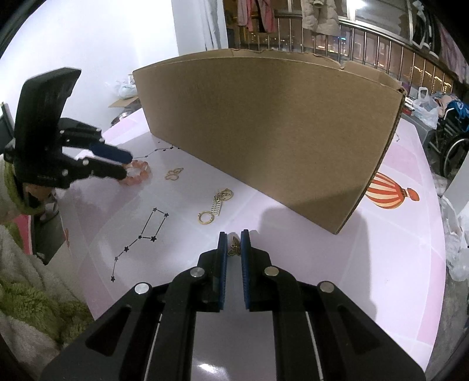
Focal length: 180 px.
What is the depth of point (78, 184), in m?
0.210
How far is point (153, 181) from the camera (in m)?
0.188
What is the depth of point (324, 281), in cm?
6.7
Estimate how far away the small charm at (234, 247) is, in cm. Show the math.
Actual size: about 1.4 cm
Edge pixels: (234, 236), (234, 255)
Size in pixels = 255 - 236 = 19 px
Distance = focal length * actual size / size in pixels = 180 * 1.4 / 19 = 13.3 cm
